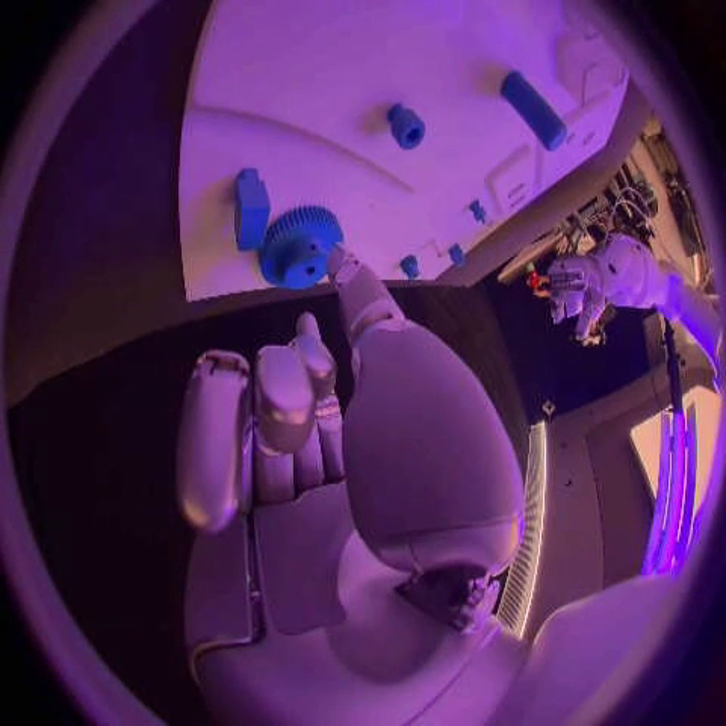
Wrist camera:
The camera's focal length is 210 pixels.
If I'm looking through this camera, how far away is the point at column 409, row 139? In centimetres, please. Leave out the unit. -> 6.5
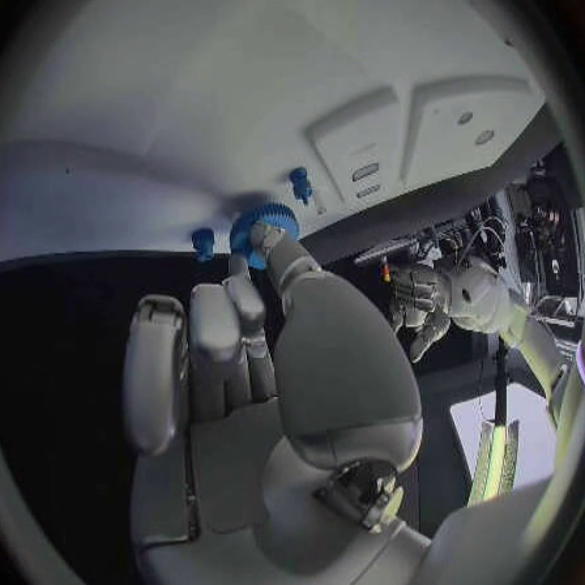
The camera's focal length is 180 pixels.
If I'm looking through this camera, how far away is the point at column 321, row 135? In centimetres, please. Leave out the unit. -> 8.0
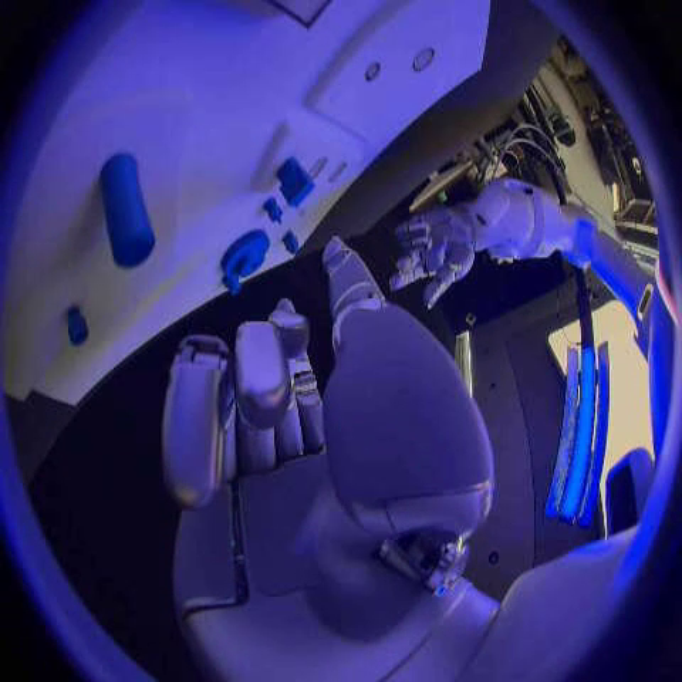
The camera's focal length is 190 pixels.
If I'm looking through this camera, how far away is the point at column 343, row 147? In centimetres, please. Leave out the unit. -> 14.1
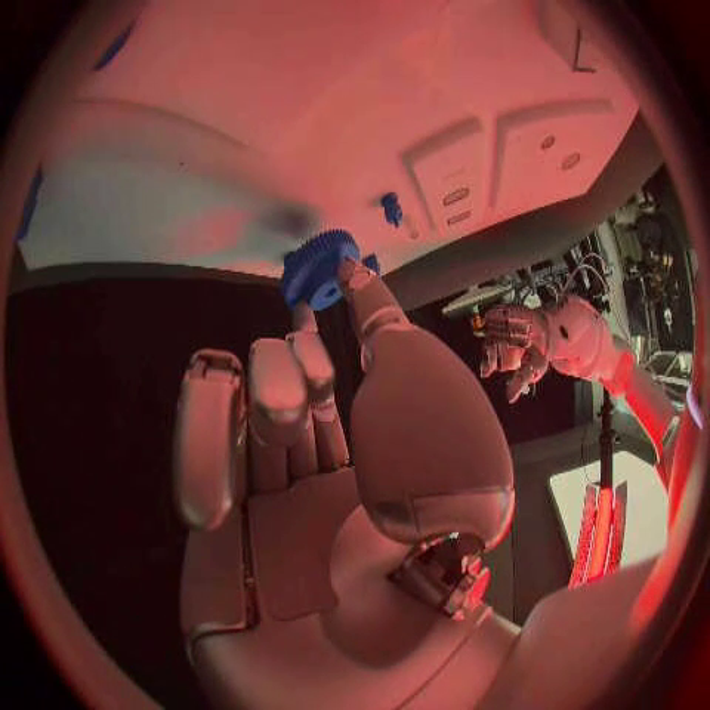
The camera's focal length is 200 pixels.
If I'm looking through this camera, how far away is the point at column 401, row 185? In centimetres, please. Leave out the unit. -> 12.3
